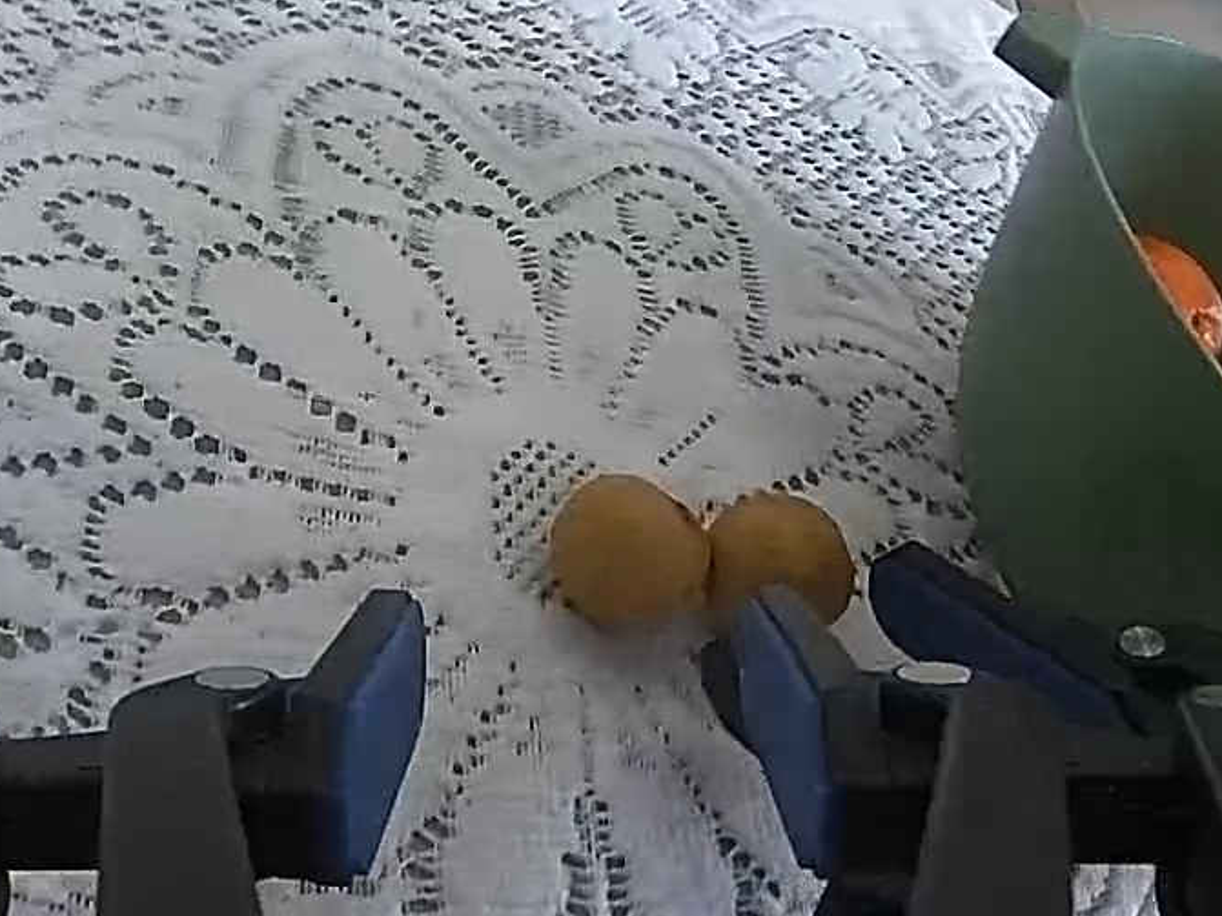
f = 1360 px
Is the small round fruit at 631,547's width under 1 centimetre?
no
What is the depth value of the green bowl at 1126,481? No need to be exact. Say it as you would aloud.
twenty-one centimetres
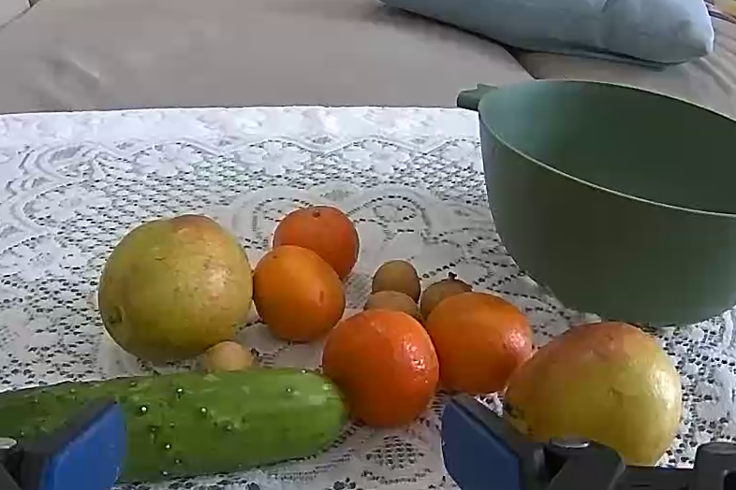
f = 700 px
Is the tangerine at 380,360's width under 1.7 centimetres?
no
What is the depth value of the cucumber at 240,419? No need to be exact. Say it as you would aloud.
twenty-three centimetres
